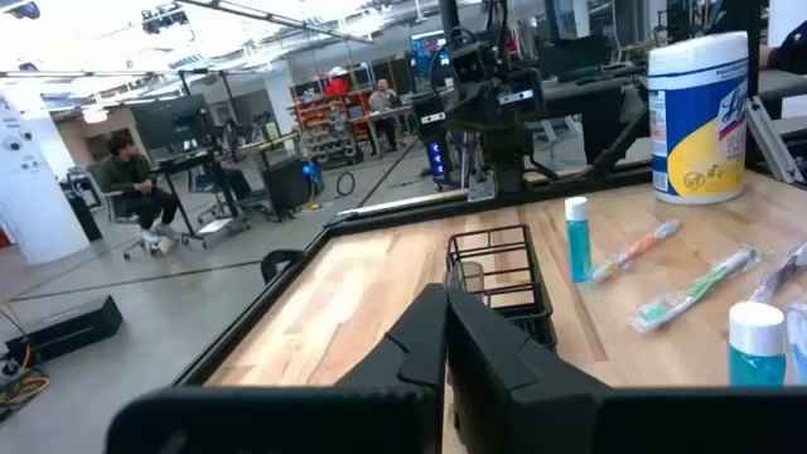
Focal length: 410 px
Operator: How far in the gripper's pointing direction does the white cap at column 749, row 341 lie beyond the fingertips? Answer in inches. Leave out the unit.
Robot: 3.1
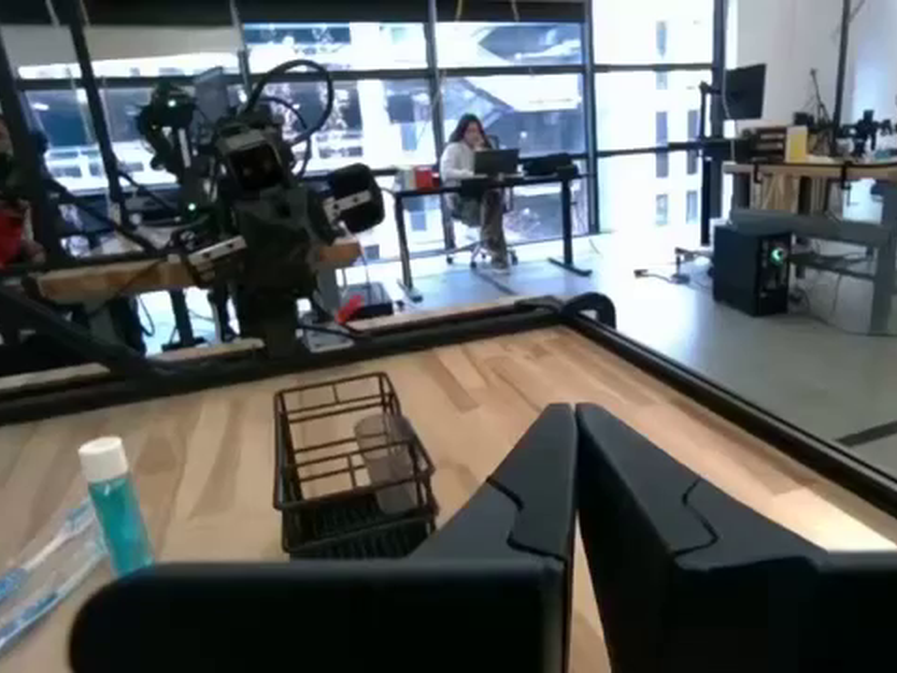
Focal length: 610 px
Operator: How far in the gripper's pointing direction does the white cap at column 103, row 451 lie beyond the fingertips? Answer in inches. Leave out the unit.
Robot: 8.5
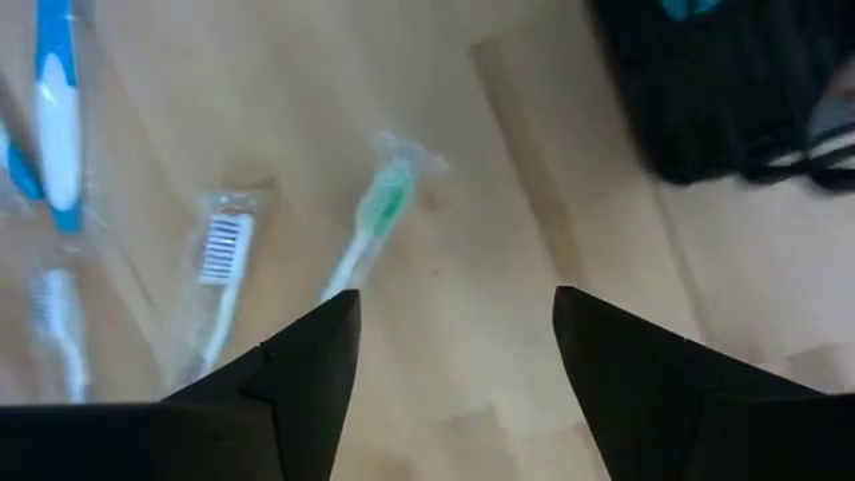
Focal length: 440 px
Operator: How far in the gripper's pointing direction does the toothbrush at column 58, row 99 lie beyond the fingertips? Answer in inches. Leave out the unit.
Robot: 3.3
